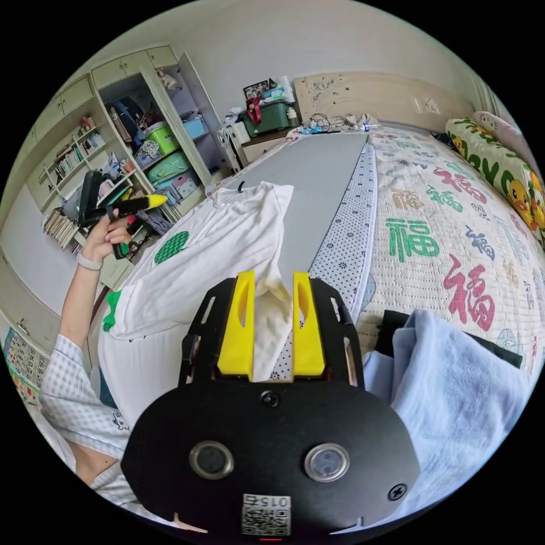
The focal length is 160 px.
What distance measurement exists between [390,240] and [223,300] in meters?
0.337

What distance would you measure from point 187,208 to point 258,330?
112.23 inches

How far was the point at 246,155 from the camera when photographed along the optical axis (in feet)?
5.848

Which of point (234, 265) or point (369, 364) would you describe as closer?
point (369, 364)

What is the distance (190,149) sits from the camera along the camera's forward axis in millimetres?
1898

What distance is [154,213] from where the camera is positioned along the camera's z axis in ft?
5.758

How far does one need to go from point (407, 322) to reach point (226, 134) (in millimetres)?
2613

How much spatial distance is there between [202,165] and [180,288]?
2881 millimetres

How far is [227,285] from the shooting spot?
102mm

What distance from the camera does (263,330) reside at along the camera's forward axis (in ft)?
0.754

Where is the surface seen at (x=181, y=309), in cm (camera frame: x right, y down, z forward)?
(-19.0, 7.2, 30.2)

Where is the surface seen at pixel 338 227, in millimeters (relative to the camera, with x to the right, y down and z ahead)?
(145, -102, 324)

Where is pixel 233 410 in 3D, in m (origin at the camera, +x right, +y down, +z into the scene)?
(-0.012, 0.044, 0.040)

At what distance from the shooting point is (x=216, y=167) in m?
2.762

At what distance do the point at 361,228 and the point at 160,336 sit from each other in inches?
19.00

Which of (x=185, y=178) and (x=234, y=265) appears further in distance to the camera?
(x=185, y=178)

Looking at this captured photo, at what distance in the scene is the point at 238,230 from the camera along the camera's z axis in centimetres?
39.4

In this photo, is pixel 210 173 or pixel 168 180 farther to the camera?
pixel 210 173

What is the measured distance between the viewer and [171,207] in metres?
1.942

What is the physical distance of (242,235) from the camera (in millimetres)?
376

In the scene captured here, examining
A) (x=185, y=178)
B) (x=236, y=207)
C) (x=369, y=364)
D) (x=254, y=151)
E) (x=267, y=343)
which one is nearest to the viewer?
(x=369, y=364)

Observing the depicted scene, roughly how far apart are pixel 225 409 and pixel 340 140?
4.340ft

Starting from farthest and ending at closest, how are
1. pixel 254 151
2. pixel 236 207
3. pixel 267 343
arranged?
1. pixel 254 151
2. pixel 236 207
3. pixel 267 343
